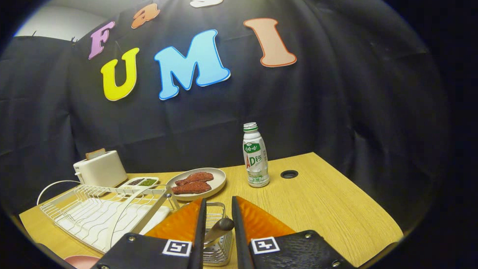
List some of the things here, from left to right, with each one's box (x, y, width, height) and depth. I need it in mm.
white toaster: [73, 150, 54, 37], 546 mm
yellow letter sign: [101, 48, 39, 53], 741 mm
blue letter sign: [154, 29, 76, 71], 593 mm
brown meat piece: [171, 181, 41, 14], 454 mm
brown meat piece: [175, 171, 39, 15], 531 mm
white bottle: [243, 122, 26, 65], 389 mm

